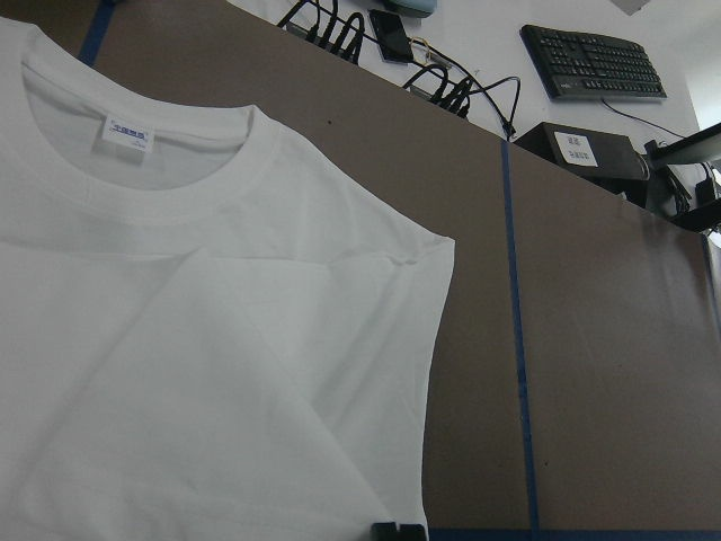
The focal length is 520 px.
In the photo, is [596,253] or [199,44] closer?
[199,44]

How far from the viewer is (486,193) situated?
539 millimetres

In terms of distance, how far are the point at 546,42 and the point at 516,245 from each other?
56.7 cm

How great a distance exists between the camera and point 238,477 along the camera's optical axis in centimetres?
30.2

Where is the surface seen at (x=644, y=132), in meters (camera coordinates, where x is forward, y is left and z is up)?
(1.058, -0.574, 0.286)

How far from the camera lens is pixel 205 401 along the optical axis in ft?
1.01

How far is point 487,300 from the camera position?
1.592ft

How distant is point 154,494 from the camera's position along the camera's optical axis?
28.0cm

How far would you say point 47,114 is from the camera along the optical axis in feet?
1.07

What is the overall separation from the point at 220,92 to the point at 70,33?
104mm

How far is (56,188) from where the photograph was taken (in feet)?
1.03

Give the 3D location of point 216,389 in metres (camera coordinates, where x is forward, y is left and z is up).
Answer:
(0.312, 0.086, -0.069)

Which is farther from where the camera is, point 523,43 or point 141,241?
point 523,43

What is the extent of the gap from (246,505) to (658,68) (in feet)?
4.46

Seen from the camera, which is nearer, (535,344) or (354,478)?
(354,478)

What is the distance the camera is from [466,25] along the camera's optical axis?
2.719ft

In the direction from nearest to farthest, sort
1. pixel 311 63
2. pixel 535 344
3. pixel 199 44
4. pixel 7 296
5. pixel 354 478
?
1. pixel 7 296
2. pixel 354 478
3. pixel 199 44
4. pixel 311 63
5. pixel 535 344

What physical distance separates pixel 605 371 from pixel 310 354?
344 millimetres

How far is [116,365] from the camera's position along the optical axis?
29.2 centimetres

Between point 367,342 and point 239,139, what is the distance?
0.18 m

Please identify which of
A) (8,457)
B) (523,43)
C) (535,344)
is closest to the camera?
(8,457)

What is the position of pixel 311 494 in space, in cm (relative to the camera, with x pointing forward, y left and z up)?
(31.5, 3.0, -13.2)

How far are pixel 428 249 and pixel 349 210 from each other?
0.08 m
